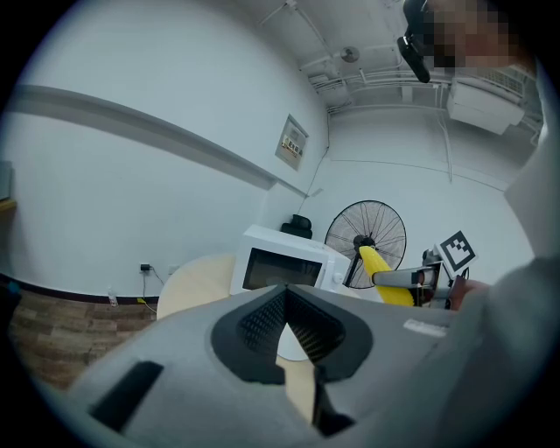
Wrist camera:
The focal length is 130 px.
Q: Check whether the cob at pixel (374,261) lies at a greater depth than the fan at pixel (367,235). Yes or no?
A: No.
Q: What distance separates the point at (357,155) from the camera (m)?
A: Approx. 1.607 m.
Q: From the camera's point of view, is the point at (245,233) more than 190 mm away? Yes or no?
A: Yes.
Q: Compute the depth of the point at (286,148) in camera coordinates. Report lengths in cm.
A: Approx. 140.0 cm.
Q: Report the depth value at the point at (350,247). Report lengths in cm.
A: Approx. 109.8 cm.
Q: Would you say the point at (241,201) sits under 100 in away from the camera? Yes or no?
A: Yes.
